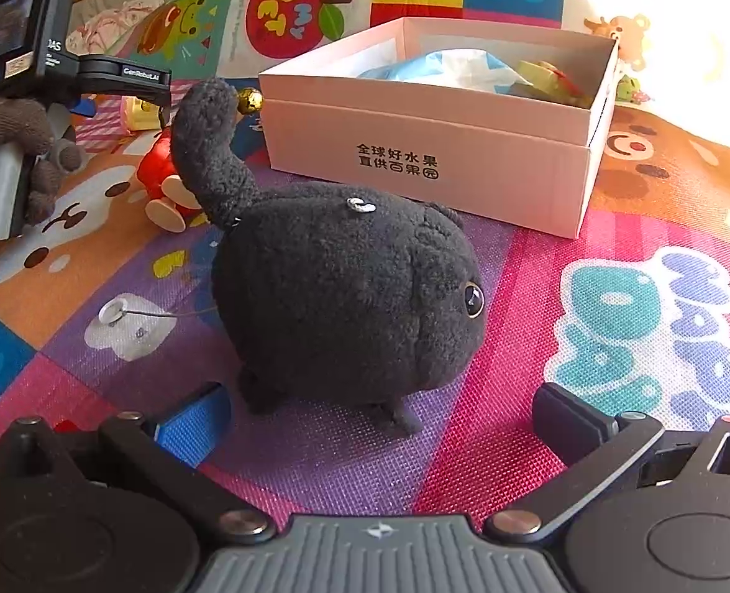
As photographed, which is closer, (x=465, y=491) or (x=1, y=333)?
(x=465, y=491)

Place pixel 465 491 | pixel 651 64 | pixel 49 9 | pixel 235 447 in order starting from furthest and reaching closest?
pixel 651 64 > pixel 49 9 > pixel 235 447 > pixel 465 491

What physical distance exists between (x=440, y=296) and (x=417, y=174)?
13.3 cm

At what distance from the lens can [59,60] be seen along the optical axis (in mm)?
224

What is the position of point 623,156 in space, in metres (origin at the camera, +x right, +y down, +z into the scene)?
(0.176, -0.094, 0.271)

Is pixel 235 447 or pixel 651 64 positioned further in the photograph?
pixel 651 64

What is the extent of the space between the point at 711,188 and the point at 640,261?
0.429 feet

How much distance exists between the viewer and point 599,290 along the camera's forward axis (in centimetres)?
18.6

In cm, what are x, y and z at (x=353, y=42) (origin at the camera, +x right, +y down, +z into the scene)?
(-1.0, -19.5, 31.9)

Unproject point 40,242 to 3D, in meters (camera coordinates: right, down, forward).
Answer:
(-0.242, -0.037, 0.281)

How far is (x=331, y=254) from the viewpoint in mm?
124

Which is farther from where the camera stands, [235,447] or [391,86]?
[391,86]

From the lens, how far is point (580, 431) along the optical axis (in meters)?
0.098

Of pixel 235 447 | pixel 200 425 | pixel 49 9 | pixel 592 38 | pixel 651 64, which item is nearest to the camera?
pixel 200 425

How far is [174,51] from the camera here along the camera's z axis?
532 mm

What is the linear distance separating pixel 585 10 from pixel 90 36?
1.245 meters

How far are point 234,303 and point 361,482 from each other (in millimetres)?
69

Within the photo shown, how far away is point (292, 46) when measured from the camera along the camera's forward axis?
0.470m

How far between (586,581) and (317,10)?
540mm

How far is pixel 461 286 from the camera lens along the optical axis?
0.419 feet

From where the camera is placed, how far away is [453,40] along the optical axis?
35.7 cm

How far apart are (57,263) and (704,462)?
33.3 centimetres

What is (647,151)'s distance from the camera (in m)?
0.275
